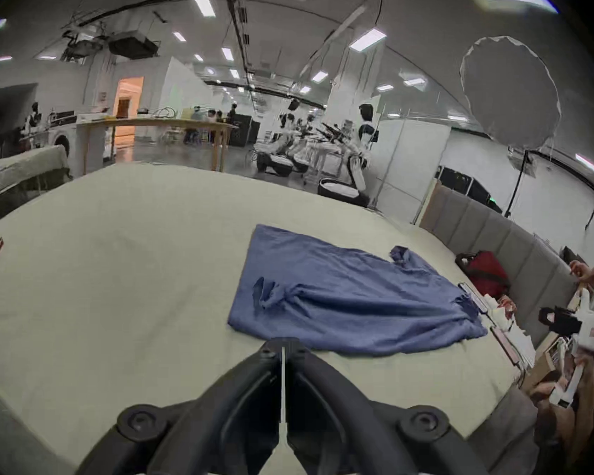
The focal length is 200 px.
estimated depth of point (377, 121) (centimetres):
372
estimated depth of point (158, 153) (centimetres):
383
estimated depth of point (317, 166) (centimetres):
455
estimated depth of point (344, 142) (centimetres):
224
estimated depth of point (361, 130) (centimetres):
227
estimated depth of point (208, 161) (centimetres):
383
